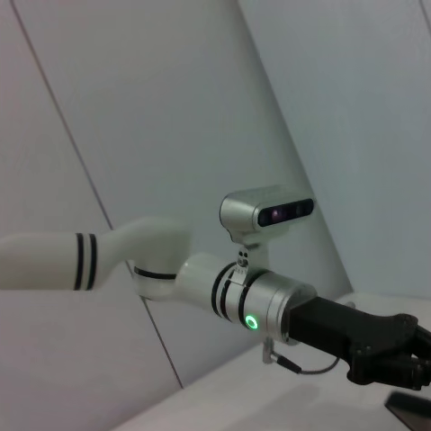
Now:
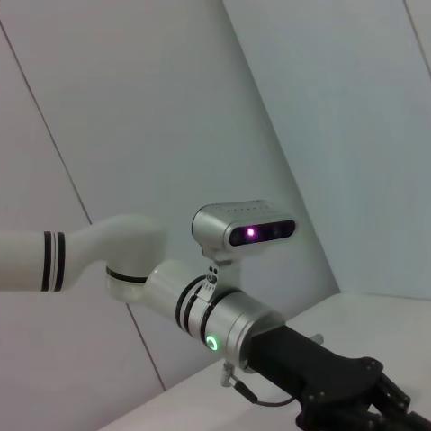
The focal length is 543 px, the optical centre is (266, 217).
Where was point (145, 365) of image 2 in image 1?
[163, 364]
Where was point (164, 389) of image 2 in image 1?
[181, 386]
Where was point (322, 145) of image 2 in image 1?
[337, 147]
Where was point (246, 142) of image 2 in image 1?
[261, 144]
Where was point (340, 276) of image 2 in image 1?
[354, 276]
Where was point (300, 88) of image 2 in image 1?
[315, 91]
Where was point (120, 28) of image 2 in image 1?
[136, 32]
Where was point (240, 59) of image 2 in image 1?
[254, 62]
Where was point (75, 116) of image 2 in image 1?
[93, 120]
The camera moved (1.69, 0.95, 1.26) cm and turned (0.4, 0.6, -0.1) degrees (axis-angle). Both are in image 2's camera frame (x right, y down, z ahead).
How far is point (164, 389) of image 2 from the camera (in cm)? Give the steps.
Match in image 1: (181, 386)
Lens distortion: small
With the camera's turn undone = (181, 386) rotated by (-0.4, -0.6, 0.1) degrees = (175, 390)
Shift in x = 175 - 164 = 11 px
Pixels from centre = 175 - 266 = -91 px
Depth = (focal length · move right - pixels from centre · move ahead) / shift = (543 · 1.69 - (-91) · 1.26) / 11 = (917.67 - (-114.66)) / 11 = 1032.33 / 11 = 93.8 cm
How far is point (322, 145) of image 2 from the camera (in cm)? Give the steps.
Match in image 1: (337, 147)
Lens distortion: small
With the camera's turn undone = (337, 147) rotated by (-0.4, -0.6, 0.1) degrees = (331, 151)
Shift in x = 331 - 322 = 9 px, too small to triangulate
Depth by eye ≈ 93.4 cm
